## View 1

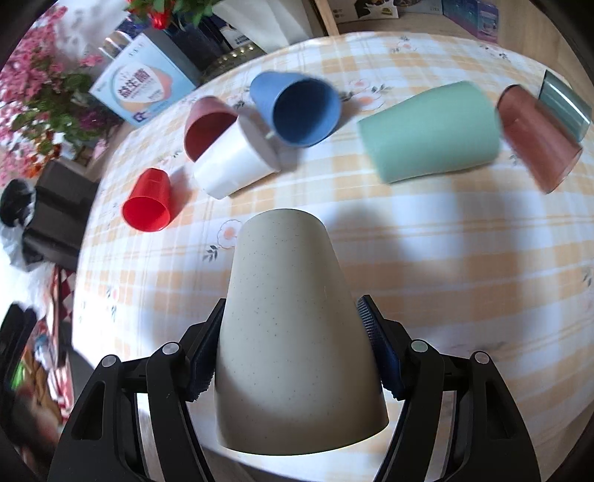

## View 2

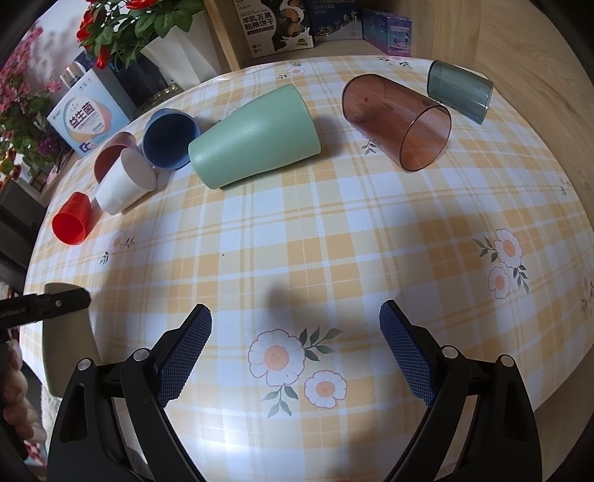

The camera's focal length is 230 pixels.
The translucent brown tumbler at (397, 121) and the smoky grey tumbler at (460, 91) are 18.0 cm apart.
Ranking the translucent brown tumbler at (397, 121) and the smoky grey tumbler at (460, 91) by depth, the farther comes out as the smoky grey tumbler.
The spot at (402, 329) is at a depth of 8.6 cm.
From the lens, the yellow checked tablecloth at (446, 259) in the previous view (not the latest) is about 14.4 cm away.
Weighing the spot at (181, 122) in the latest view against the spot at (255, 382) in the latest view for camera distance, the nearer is the spot at (255, 382) in the latest view.
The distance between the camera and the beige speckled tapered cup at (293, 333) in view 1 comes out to 7.0 cm.
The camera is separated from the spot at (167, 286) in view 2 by 17.7 cm.
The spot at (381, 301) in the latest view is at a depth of 14.3 cm.
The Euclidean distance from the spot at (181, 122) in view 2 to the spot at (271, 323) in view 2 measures 24.6 cm.
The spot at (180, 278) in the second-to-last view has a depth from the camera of 22.8 cm.
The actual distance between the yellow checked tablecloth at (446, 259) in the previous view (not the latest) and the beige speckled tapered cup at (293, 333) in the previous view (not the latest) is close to 13.7 cm.
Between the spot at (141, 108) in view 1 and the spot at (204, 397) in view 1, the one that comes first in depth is the spot at (204, 397) in view 1.
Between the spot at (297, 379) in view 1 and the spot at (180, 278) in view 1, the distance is 20.9 cm.
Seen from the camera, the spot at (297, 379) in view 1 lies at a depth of 6.0 cm.
